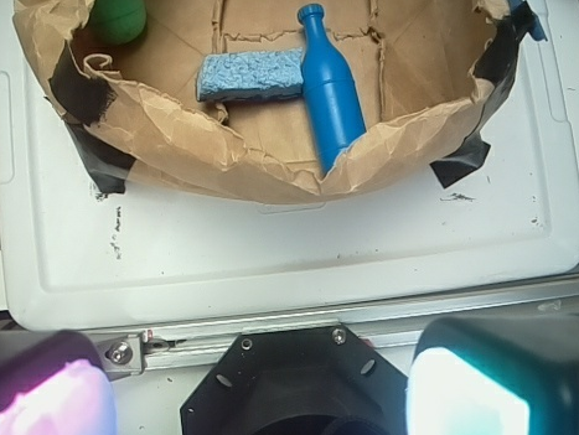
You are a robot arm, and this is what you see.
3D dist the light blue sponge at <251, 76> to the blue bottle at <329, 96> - 2.0 in
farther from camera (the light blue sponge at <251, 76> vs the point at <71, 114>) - the light blue sponge at <251, 76>
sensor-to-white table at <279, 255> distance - 11.0 in
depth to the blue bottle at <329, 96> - 10.1 in
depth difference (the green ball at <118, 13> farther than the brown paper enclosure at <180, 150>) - 3.6 in
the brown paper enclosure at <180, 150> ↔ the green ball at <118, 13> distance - 6.1 in
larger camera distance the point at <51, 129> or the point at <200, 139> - the point at <51, 129>
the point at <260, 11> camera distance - 11.2 in
